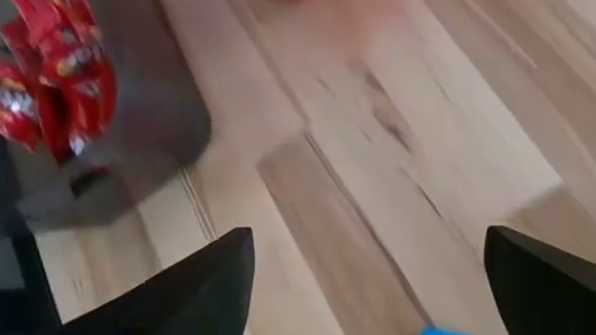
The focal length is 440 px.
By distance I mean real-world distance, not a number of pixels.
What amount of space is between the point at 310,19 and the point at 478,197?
14.3 centimetres

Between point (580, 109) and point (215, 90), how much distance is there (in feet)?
0.681

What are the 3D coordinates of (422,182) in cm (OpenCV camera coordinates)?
(6.4, 0.8, 22.0)

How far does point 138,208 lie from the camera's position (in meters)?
0.298

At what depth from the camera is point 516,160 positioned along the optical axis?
202mm

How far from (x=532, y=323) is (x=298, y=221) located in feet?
0.564

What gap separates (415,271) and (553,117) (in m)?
0.100

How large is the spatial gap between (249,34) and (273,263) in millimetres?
144

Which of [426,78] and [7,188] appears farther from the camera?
[7,188]

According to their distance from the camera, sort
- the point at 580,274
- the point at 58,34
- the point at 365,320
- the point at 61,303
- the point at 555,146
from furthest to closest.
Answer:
the point at 61,303 > the point at 58,34 > the point at 365,320 > the point at 555,146 > the point at 580,274

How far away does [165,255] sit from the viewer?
284 mm

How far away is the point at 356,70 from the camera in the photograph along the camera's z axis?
245 millimetres

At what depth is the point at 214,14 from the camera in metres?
0.295

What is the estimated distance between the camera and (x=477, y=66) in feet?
0.708

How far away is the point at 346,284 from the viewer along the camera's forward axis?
0.753ft

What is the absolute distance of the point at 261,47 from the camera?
27.5 centimetres

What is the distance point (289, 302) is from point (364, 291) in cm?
4.4

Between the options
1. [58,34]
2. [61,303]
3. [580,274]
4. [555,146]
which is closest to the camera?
[580,274]

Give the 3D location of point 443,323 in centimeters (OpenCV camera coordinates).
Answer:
(7.1, 7.6, 20.6)

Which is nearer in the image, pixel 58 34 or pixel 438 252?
pixel 438 252

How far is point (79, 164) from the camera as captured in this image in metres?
0.213

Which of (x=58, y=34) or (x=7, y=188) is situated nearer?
(x=58, y=34)

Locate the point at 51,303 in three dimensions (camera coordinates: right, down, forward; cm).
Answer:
(-17.3, 9.6, 32.0)
